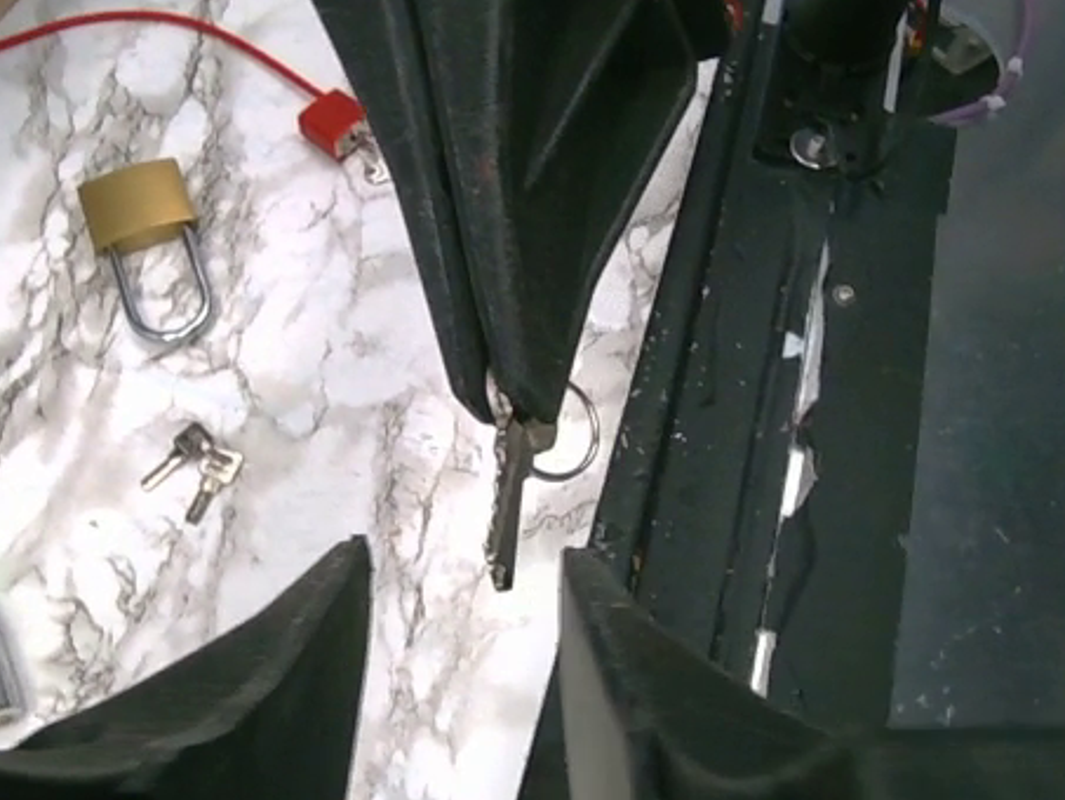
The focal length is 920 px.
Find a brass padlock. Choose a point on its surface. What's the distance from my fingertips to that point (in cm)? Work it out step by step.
Where the fingertips would meet: pixel (465, 572), depth ≈ 14.9 cm
Brass padlock: pixel (135, 208), depth ≈ 49.9 cm
Forward = object depth − fingertip depth = 49.9 − 14.9 = 35.0 cm
Right of the fingertips ≈ -19.5 cm
Down from the fingertips ≈ -15.4 cm
Distance = √(forward² + right² + down²) = √(35.0² + (-19.5)² + (-15.4)²) = 42.9 cm
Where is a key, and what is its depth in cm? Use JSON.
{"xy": [193, 443], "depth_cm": 46.4}
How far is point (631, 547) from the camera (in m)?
0.448
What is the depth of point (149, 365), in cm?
48.1
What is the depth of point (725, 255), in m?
0.512
